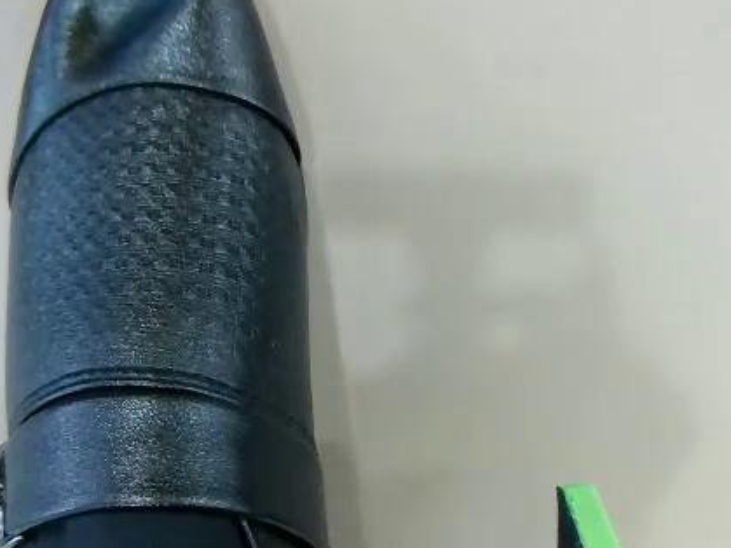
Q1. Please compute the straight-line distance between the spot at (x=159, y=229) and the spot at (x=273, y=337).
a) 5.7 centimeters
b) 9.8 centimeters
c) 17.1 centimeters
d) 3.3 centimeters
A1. d) 3.3 centimeters

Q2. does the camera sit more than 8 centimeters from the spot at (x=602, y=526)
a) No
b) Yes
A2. b) Yes

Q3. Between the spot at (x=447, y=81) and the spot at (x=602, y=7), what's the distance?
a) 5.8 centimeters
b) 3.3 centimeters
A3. a) 5.8 centimeters

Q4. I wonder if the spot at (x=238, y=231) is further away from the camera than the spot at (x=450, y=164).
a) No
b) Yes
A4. a) No

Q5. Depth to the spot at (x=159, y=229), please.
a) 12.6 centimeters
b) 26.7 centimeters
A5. a) 12.6 centimeters

